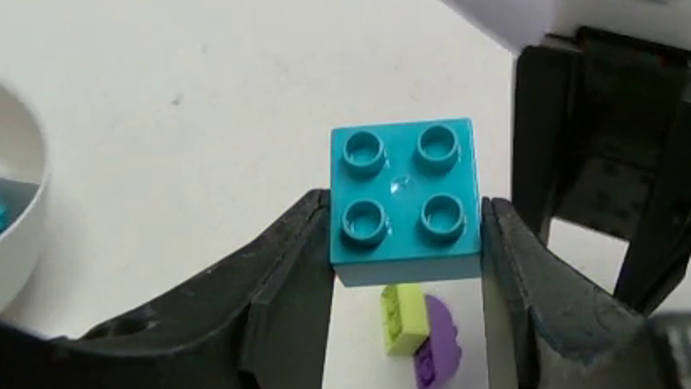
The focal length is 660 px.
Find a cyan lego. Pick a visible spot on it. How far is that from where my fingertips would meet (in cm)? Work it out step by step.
Where the fingertips would meet: pixel (409, 209), depth: about 14.9 cm
Cyan lego: pixel (403, 178), depth: about 14.1 cm
Ahead = object depth - fingertip depth = 14.1 - 14.9 = -0.8 cm
Right of the fingertips: about -0.1 cm
Down from the fingertips: about -0.8 cm
Total distance = sqrt(ahead^2 + right^2 + down^2) = sqrt((-0.8)^2 + (-0.1)^2 + (-0.8)^2) = 1.1 cm
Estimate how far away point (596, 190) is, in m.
0.286
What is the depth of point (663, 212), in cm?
24.0
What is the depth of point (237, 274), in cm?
9.5
